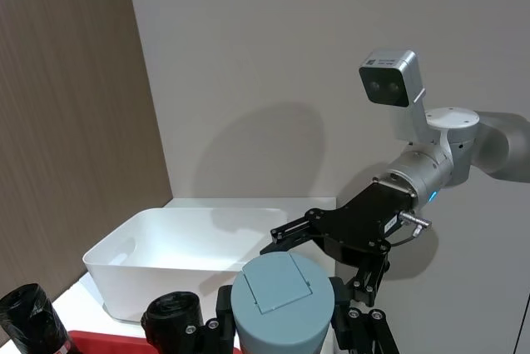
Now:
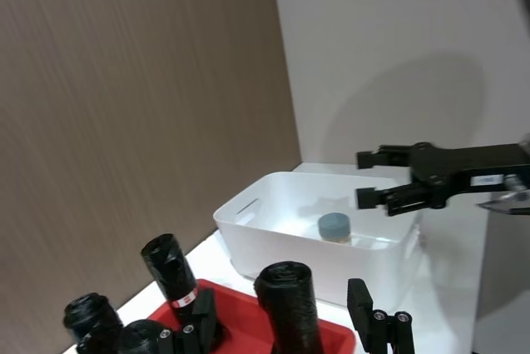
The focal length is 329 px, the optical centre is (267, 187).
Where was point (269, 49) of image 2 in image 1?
[135, 86]
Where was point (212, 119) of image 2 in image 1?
[74, 155]
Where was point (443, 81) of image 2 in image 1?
[293, 124]
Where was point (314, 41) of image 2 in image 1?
[181, 82]
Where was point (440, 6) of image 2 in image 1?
[286, 64]
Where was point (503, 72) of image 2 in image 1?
[335, 119]
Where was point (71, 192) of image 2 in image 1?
out of view
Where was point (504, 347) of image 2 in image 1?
hidden
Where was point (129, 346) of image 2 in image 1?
out of view
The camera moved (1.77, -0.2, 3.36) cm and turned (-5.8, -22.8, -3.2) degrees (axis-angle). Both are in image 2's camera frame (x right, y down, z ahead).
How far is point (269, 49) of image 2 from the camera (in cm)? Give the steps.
Same point in image 1: (135, 86)
Lens distortion: small
Without the rotation = (135, 86) rotated by (5.8, 22.8, 3.2) degrees = (277, 53)
Parallax in x = 277 − 269 = 8 px, too small to triangulate
Depth ≈ 82.6 cm
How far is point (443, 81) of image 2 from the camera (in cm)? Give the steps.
Same point in image 1: (293, 124)
Lens distortion: small
Without the rotation = (293, 124) rotated by (5.8, 22.8, 3.2) degrees = (445, 84)
Parallax in y = 84 − 81 = 3 px, too small to triangulate
Depth ≈ 72.4 cm
